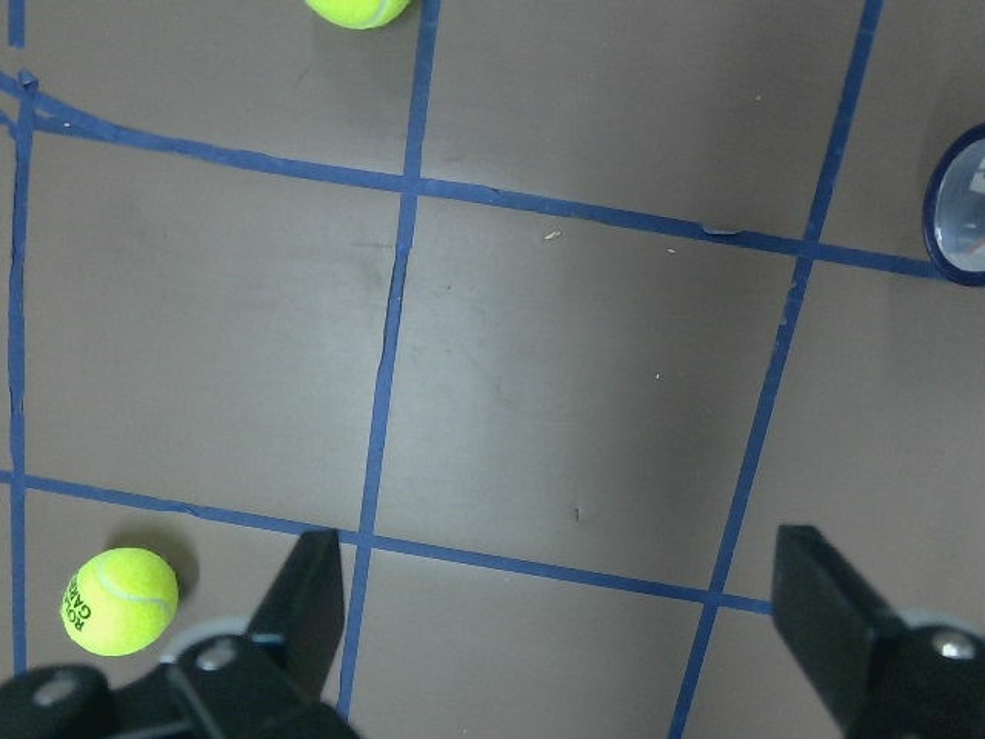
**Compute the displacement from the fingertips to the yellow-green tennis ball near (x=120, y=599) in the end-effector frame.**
left: 25.5 centimeters, down: 16.1 centimeters, forward: 25.2 centimeters

